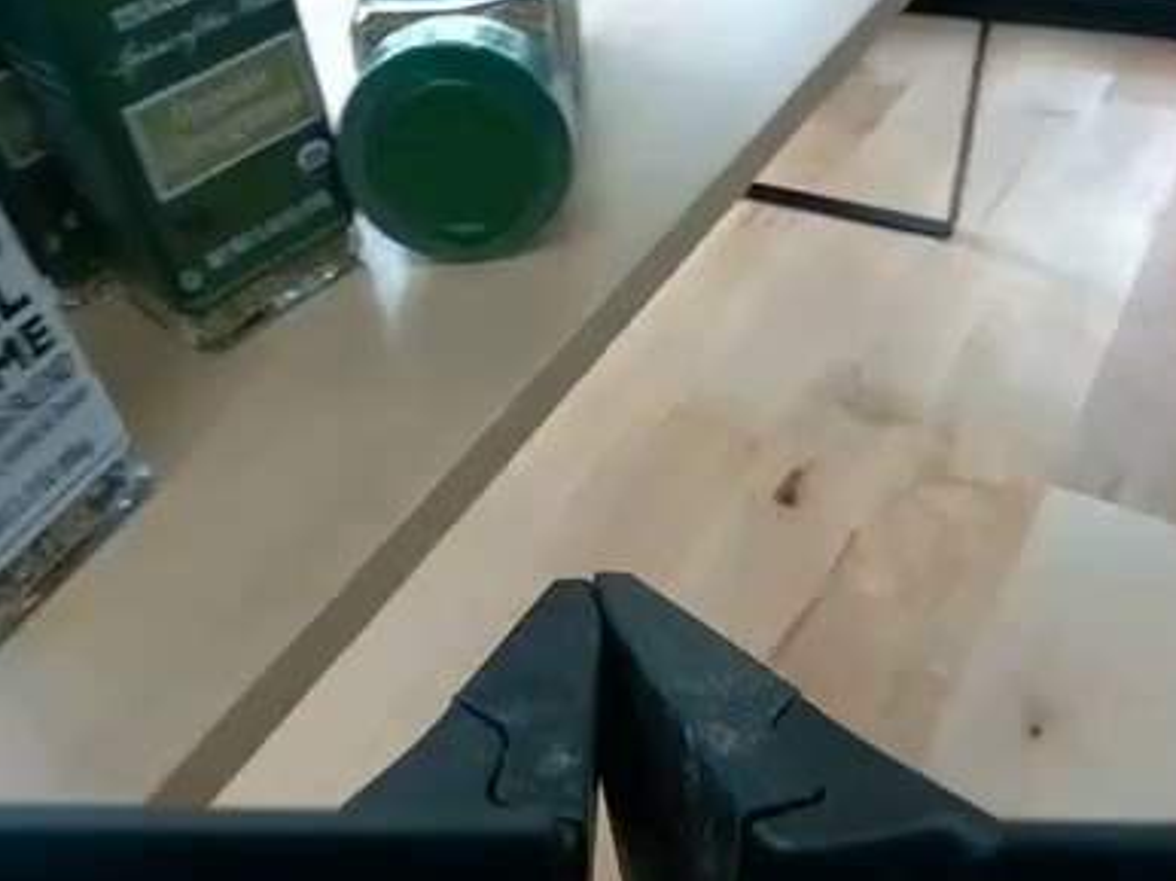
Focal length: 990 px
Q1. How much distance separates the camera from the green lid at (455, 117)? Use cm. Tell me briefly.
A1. The green lid at (455, 117) sits about 17.5 cm away.

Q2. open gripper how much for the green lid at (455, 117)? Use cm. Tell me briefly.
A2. 4.2 cm or so.

